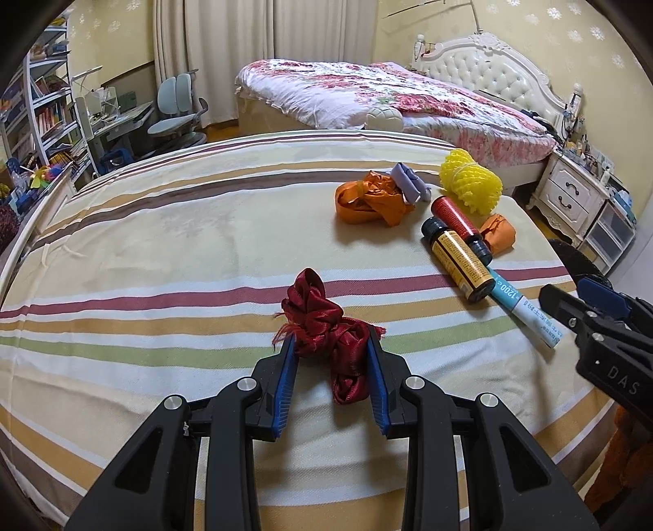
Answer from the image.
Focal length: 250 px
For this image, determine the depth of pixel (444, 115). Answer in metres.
0.600 metres
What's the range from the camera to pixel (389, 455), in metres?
0.093 metres
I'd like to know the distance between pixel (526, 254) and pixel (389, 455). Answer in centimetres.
21.5 centimetres
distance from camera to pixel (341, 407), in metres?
0.108 metres
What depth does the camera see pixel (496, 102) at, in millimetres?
1135 millimetres
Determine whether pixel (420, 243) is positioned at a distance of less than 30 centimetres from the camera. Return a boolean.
true
